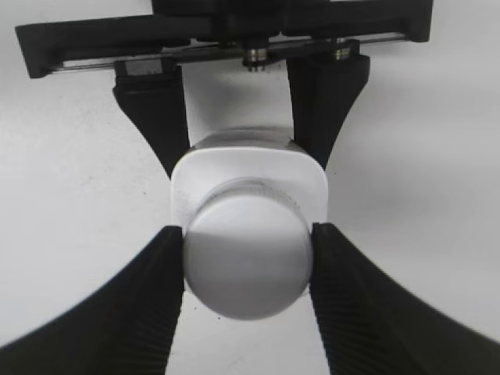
distance gripper fingertips→the cap near (246,234) (centimeters)? Roughly is fine.
Answer: 2 centimetres
